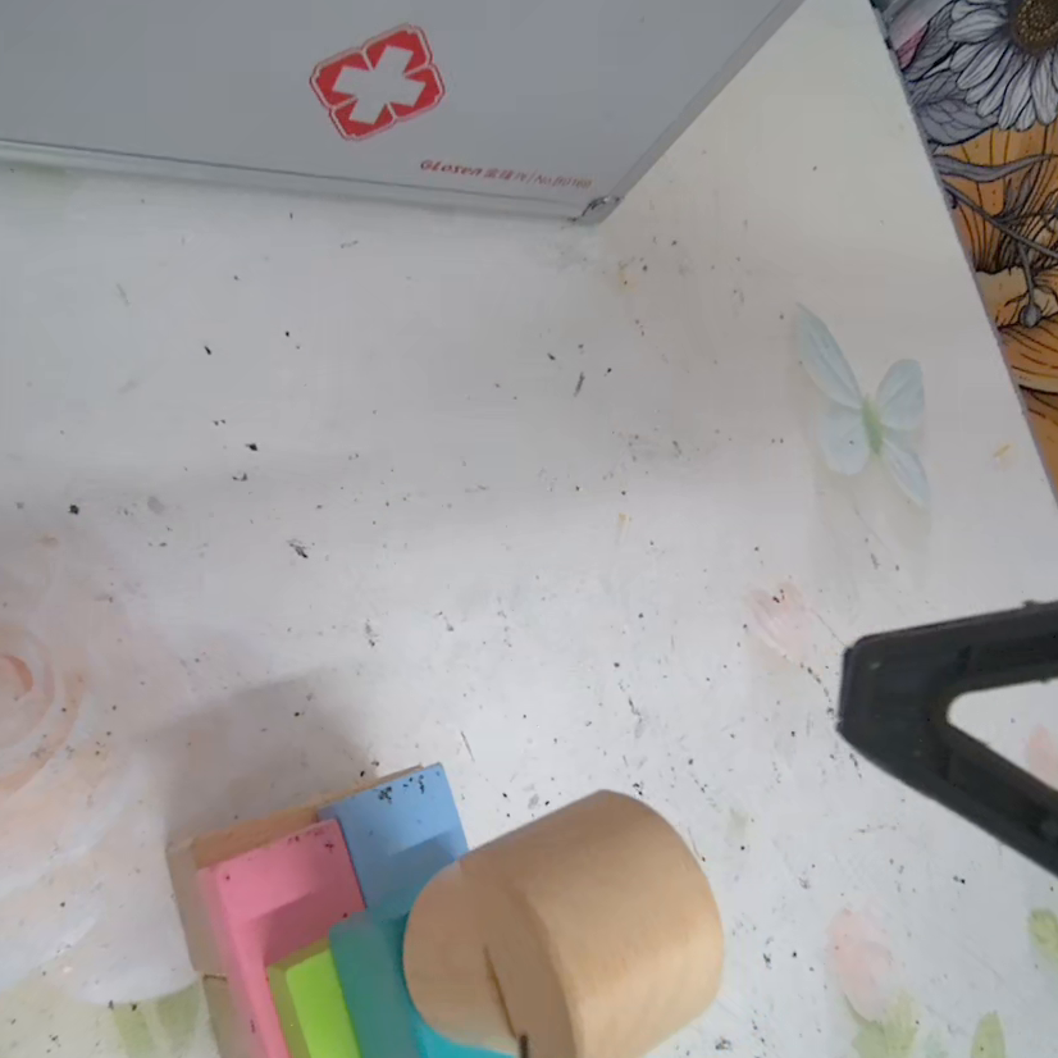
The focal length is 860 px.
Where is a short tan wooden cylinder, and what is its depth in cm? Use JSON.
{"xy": [571, 940], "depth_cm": 11.2}
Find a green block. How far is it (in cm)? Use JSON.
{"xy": [318, 1026], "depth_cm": 16.6}
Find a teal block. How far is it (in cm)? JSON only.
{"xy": [405, 1039], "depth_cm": 15.1}
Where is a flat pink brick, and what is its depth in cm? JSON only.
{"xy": [273, 898], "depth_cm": 18.0}
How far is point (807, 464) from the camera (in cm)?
39.6
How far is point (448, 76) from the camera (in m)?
0.25
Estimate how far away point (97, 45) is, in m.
0.20
